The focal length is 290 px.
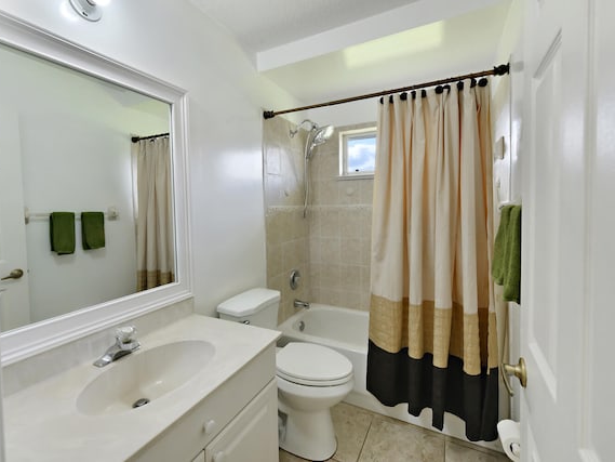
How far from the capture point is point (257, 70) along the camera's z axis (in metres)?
2.01

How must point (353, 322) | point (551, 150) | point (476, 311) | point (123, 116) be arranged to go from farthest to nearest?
point (353, 322), point (476, 311), point (123, 116), point (551, 150)

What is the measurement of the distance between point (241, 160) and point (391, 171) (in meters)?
0.97

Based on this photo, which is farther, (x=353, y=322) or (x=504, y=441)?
(x=353, y=322)

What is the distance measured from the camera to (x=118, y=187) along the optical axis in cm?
122

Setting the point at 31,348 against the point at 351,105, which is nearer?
the point at 31,348

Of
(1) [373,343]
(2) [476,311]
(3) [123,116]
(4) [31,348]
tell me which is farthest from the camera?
(1) [373,343]

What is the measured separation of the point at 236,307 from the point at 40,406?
34.8 inches

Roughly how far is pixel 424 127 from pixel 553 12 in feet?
4.16

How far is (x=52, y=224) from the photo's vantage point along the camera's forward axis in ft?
3.31

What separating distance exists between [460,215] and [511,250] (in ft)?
2.60

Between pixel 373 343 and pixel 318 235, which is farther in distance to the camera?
pixel 318 235

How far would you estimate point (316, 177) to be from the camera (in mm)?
2827

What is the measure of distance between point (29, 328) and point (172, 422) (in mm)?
599

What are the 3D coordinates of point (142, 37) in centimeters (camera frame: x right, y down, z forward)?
(-72, -84, 123)

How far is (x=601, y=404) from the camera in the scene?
38cm

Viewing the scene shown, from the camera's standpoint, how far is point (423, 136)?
1777 millimetres

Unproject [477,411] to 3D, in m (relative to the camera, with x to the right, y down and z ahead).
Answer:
(0.92, 0.98, 1.62)

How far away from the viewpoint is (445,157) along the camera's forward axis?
66.8 inches

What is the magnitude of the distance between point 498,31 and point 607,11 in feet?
5.61

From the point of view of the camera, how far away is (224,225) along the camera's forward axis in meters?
1.72

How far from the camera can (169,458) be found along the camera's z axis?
75cm

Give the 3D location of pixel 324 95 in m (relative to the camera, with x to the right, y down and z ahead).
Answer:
(0.15, -1.21, 2.60)
